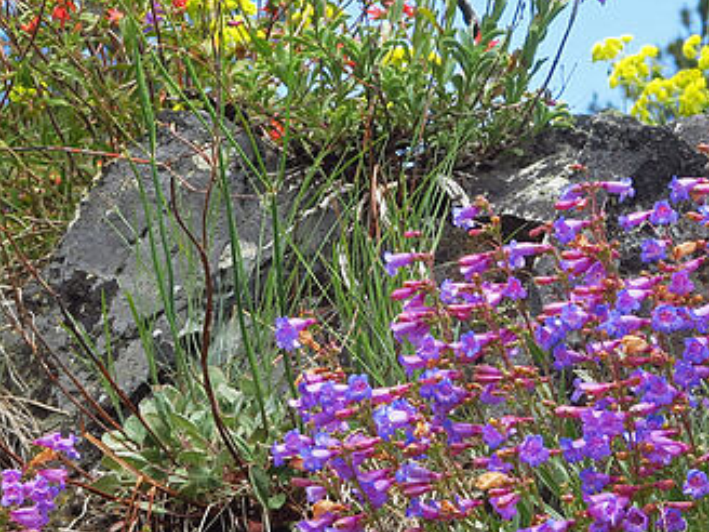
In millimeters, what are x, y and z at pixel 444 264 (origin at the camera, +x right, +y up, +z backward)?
(288, 3, -5463)

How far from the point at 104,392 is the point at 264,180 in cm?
85

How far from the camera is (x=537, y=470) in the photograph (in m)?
3.74

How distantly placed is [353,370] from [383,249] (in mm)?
434

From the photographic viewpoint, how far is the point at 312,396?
11.6 feet

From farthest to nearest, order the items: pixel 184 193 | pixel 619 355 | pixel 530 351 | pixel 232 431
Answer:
pixel 184 193 > pixel 232 431 > pixel 530 351 > pixel 619 355

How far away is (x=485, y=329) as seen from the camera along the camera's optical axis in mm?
3658

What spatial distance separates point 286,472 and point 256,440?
0.44 feet

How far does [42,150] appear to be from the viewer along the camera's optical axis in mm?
6190

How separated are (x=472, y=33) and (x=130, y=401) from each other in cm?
169

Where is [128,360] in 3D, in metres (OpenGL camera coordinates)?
(-0.72, -0.30, -5.50)

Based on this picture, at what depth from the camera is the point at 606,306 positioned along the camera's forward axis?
356 cm

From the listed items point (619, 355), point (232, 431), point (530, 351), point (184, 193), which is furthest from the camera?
point (184, 193)

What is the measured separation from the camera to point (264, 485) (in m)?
4.83

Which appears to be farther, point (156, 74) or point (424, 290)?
point (156, 74)

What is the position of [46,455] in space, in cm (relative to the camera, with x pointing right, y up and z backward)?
(-81, -50, -453)

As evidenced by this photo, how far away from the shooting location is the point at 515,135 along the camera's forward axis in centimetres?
596

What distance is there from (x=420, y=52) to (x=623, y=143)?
2.45 ft

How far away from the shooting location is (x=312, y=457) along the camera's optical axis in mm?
3478

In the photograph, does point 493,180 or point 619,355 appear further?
point 493,180

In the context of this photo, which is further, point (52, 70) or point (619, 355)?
point (52, 70)

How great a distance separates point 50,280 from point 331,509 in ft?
8.62

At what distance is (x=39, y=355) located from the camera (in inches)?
218
